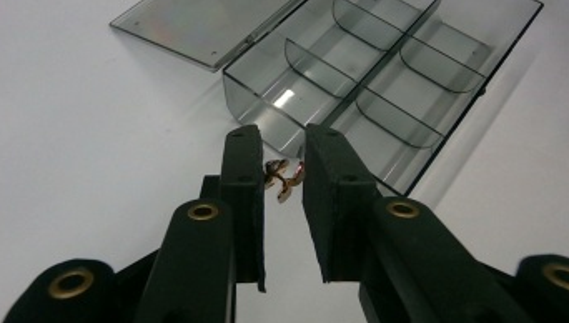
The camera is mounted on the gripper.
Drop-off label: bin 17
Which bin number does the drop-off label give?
The drop-off label gives bin 17.
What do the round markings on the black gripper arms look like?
Brass-coloured rings
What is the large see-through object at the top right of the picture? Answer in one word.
Box
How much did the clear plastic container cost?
Can't tell from the photo
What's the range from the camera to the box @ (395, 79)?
~274mm
